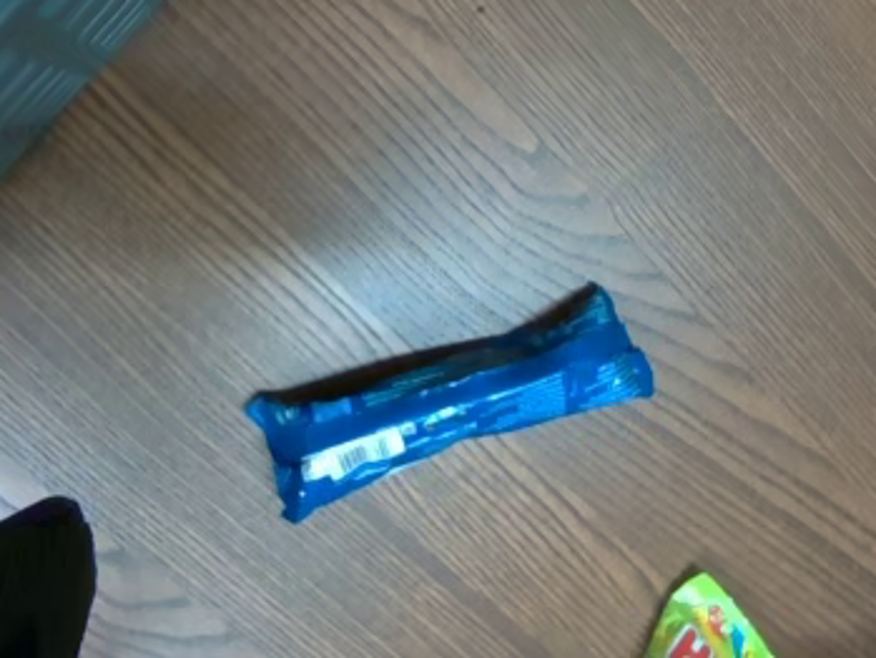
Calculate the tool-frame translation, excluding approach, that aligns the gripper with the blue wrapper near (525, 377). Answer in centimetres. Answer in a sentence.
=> Move 0.7 centimetres to the right and 15.6 centimetres down.
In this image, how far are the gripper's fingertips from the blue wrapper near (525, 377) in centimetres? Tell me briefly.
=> Something like 30.5 centimetres.
